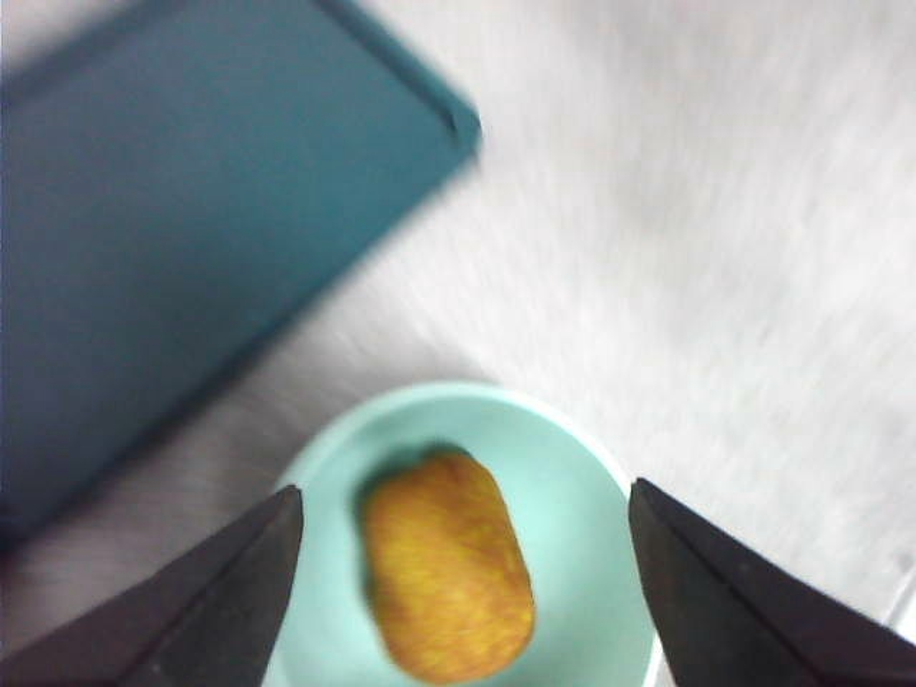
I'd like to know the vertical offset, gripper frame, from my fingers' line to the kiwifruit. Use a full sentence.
For the arm to point straight at the kiwifruit, its up/down shift in the gripper's own frame is 6 cm down.
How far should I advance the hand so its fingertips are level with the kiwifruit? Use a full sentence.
For the fingertips to be even with the kiwifruit, the arm must advance 6 cm.
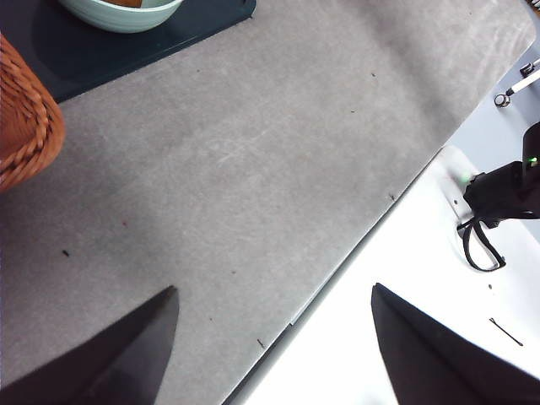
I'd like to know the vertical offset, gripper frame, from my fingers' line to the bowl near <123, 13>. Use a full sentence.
For the arm to point straight at the bowl, its up/down shift in the gripper's own frame is 10 cm up.
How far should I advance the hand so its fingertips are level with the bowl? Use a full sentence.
For the fingertips to be even with the bowl, the arm must advance 20 cm.
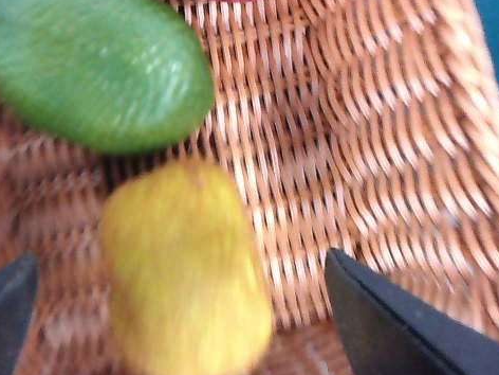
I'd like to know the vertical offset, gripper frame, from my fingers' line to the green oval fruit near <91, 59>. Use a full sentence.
For the arm to point straight at the green oval fruit near <91, 59>, its up/down shift in the gripper's own frame is 5 cm up.
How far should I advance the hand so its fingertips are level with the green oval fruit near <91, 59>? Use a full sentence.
For the fingertips to be even with the green oval fruit near <91, 59>, the arm must advance 4 cm.
